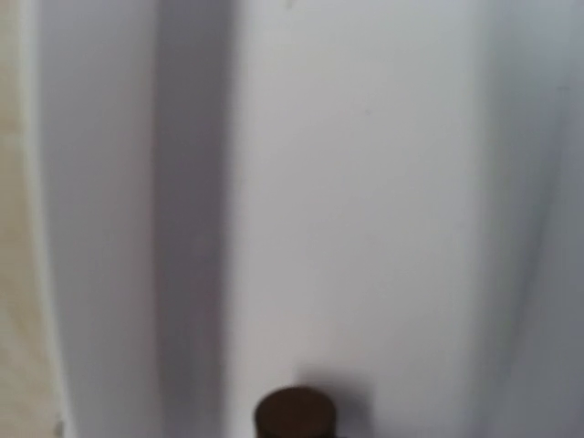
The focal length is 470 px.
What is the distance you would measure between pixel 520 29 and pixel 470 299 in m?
0.052

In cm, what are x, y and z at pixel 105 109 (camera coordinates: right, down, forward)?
(-3.5, -2.1, 8.6)

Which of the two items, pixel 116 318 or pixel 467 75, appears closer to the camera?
pixel 467 75

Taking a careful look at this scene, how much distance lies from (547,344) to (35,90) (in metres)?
0.120

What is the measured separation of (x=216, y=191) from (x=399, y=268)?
0.038m

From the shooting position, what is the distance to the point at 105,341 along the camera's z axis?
10.1cm

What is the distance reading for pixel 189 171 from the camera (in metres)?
0.086

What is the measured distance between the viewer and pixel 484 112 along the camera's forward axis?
7.9 cm

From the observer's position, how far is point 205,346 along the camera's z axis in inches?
3.84

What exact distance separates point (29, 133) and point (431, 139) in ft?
0.262

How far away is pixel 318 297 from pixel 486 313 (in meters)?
0.035

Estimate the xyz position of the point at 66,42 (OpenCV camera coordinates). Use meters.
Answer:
(-0.043, -0.035, 0.082)

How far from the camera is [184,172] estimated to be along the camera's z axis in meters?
0.086

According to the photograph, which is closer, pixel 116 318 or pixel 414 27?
pixel 414 27

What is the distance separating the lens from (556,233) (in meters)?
0.084

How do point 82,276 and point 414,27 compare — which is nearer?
point 414,27

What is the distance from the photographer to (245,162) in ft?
0.280

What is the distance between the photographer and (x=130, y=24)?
80mm

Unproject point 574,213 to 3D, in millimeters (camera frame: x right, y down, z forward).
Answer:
(56, -1, 83)

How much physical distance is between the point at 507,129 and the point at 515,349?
4.7 cm

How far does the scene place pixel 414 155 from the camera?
0.082m
